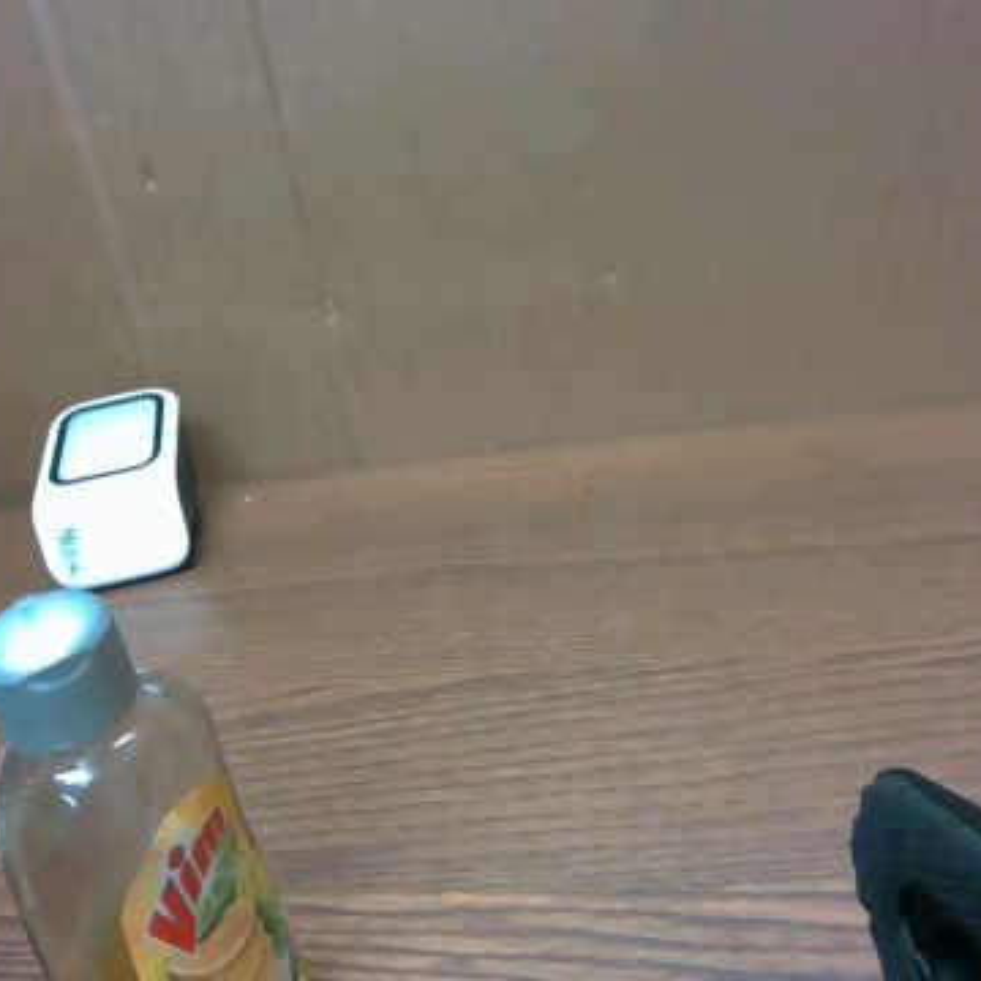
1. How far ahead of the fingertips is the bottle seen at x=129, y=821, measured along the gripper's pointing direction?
8 cm
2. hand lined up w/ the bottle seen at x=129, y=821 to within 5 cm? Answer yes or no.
no
